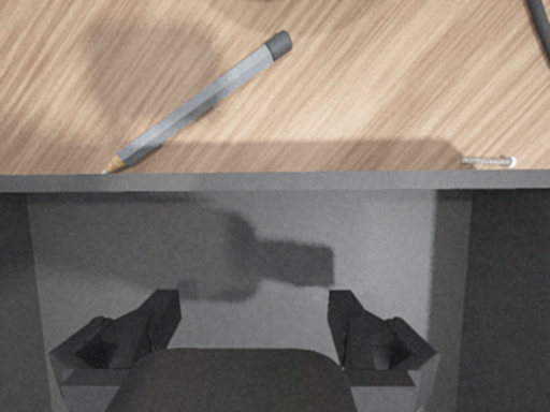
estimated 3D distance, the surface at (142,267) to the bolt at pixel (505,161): 209 mm
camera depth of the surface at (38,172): 141 mm
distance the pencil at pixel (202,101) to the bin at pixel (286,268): 102 mm
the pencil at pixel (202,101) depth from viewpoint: 124 mm
